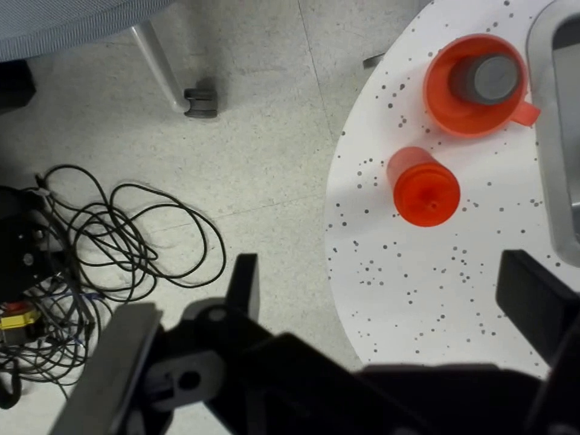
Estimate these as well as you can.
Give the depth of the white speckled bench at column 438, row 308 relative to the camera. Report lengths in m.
0.338 m

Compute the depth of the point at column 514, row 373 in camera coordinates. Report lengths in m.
0.095 m

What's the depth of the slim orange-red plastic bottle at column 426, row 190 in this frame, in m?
0.199 m

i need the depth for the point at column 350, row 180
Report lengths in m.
0.322 m

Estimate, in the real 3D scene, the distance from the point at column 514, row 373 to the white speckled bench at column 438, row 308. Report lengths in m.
0.255 m

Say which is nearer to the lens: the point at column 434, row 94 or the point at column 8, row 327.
The point at column 434, row 94

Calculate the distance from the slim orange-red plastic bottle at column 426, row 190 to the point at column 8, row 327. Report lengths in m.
1.122 m

